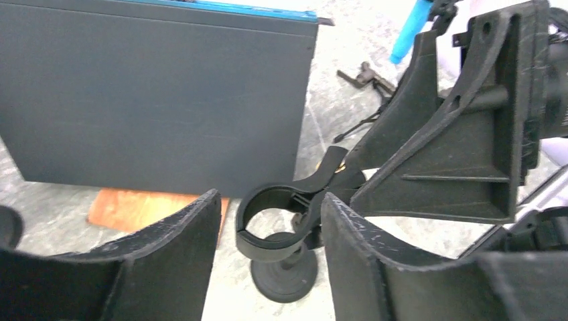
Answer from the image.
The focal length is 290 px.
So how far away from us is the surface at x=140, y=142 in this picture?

42.6 centimetres, roughly.

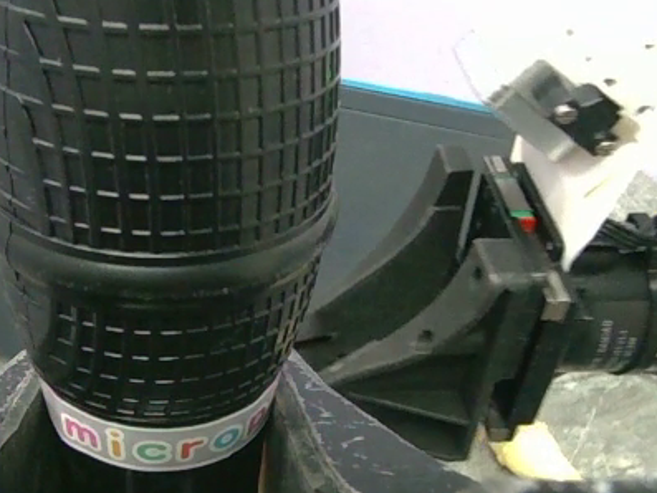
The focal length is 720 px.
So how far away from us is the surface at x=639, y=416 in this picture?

71.5 centimetres, roughly.

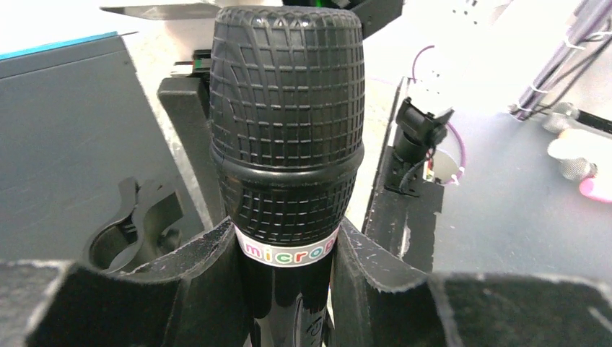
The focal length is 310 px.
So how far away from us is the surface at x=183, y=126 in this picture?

15.5 centimetres, roughly.

